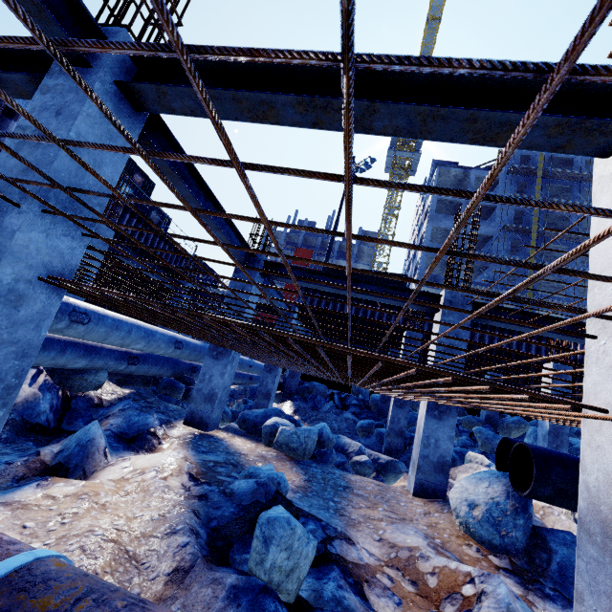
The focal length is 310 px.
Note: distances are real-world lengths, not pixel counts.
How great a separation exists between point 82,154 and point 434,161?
55.7 m

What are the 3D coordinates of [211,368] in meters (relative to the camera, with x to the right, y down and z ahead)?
(-2.19, 1.45, 7.10)

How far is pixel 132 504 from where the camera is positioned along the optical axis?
3.38 metres

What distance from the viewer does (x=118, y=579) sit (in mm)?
2320

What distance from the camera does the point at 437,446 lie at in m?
6.05

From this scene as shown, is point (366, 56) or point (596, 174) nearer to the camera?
point (366, 56)

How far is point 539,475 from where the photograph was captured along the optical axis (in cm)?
388

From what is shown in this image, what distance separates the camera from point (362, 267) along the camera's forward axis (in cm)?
6444

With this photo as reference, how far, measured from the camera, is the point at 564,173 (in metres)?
35.7

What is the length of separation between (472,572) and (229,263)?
150 inches

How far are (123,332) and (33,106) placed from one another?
4.52m

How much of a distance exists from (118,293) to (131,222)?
51.1 feet

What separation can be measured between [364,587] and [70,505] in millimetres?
3062

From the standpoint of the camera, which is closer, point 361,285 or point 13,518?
point 13,518

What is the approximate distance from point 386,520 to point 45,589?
14.4 ft

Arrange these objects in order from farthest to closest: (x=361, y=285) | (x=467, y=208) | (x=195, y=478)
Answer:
(x=361, y=285) → (x=195, y=478) → (x=467, y=208)

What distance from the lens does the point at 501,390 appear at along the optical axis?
2.22 m

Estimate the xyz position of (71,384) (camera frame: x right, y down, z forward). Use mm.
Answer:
(-5023, 1688, 6547)

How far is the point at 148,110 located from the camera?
10.6 feet

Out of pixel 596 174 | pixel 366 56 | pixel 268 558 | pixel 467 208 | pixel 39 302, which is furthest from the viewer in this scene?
pixel 39 302

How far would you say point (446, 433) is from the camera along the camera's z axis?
6090mm

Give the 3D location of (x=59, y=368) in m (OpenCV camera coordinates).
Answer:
(-5.18, 1.32, 6.44)

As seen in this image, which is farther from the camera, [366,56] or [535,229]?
[535,229]
